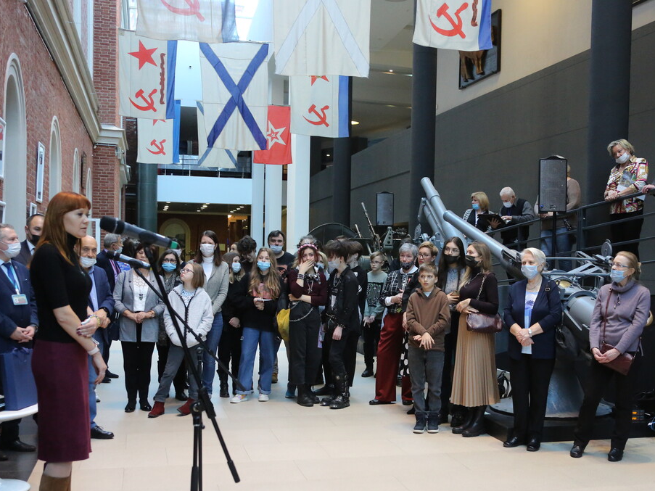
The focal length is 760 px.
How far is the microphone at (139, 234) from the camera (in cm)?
353.1
